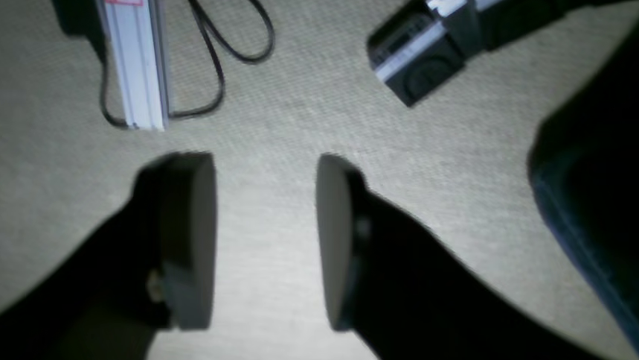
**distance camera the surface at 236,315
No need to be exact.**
102 cm

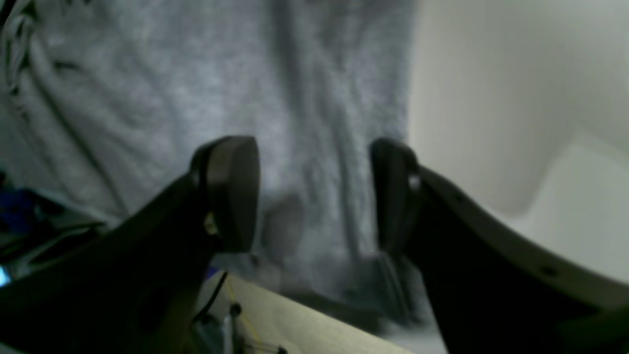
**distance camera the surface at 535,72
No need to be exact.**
9 cm

